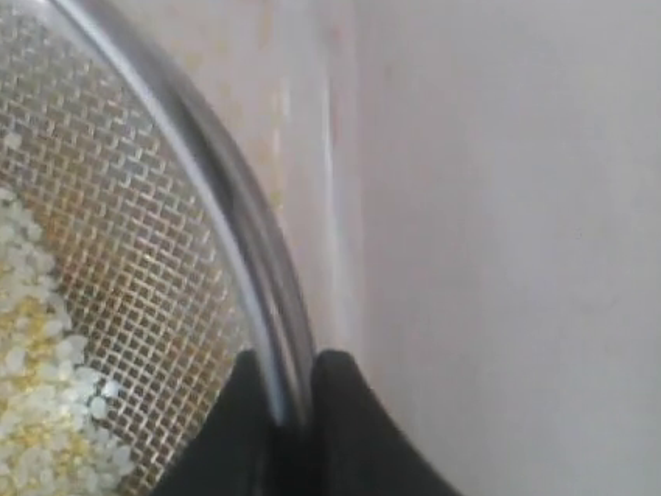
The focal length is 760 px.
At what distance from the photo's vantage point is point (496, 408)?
168 millimetres

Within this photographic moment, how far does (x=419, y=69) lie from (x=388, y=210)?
30mm

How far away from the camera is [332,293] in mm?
166

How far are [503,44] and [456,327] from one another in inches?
2.34

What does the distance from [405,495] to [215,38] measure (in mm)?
112

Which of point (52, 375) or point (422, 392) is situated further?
point (422, 392)

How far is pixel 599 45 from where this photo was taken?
15.3 centimetres

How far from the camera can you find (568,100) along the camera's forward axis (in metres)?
0.156

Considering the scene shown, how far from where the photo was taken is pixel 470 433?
0.169 m

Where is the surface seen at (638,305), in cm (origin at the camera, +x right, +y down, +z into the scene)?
(6.2, 1.1, 16.0)

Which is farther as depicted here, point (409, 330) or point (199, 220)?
point (409, 330)

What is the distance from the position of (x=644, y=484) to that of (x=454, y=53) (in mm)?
96

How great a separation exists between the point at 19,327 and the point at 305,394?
6.9 cm

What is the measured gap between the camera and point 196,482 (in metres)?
0.082

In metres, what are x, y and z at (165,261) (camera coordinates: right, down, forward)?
(-0.030, 0.003, 0.139)

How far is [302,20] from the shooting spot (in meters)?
0.159

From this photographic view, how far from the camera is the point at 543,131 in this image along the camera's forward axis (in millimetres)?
158

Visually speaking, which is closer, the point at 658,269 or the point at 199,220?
the point at 199,220

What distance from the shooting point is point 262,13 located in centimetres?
15.9

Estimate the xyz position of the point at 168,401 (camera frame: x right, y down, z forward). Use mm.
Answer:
(-30, 28, 142)
